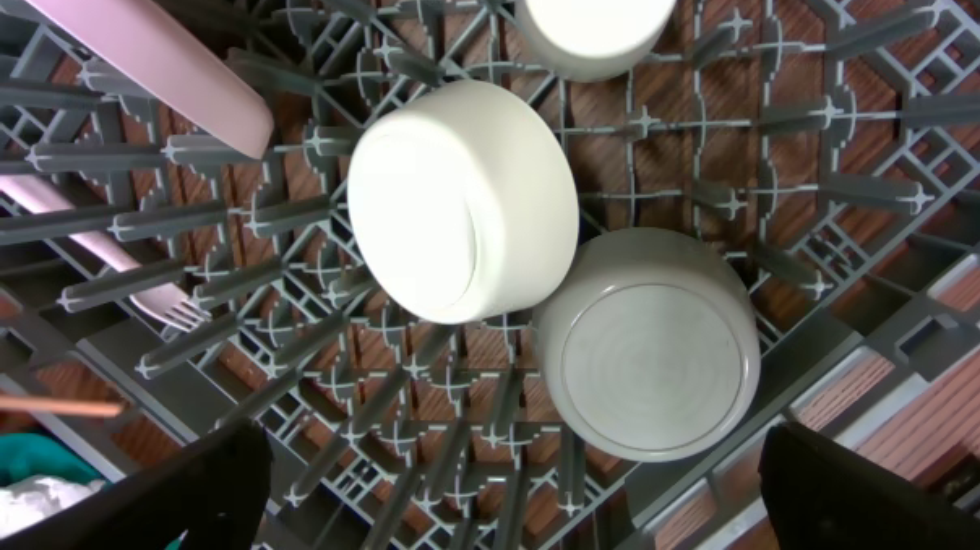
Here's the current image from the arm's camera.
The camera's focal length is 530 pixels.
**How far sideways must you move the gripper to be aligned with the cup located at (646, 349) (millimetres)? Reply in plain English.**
That's 60mm right.

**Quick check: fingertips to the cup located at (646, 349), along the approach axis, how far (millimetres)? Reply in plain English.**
That'd be 130mm.

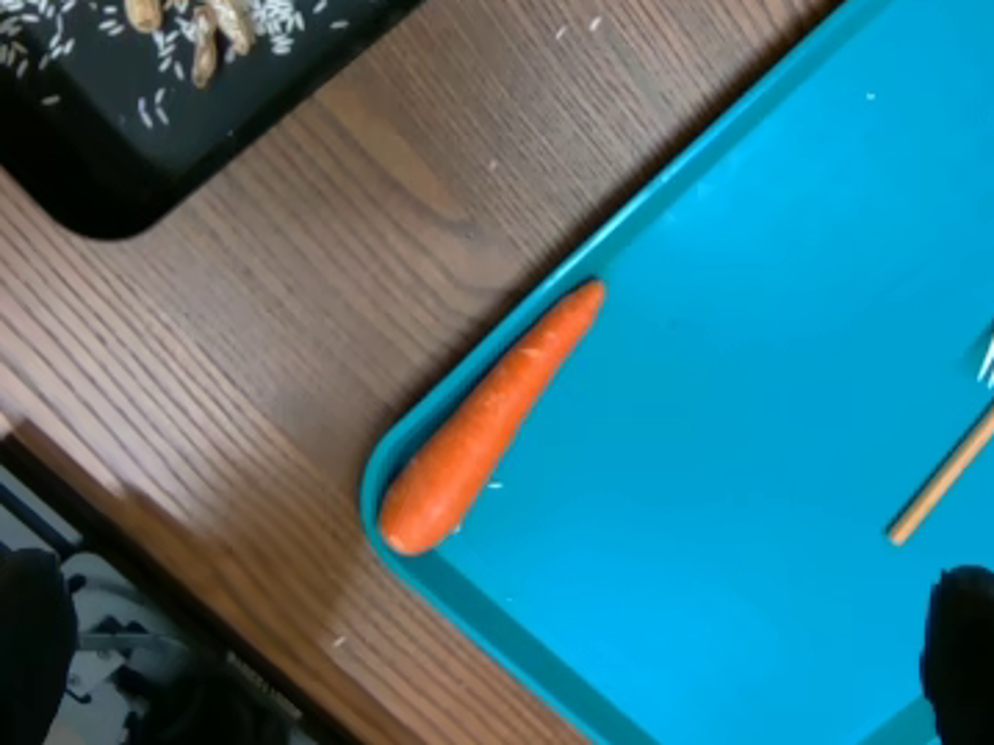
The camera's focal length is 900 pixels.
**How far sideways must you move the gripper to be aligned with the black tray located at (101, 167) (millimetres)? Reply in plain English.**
That's 153mm left.

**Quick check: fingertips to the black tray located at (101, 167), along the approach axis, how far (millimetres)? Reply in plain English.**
That'd be 255mm.

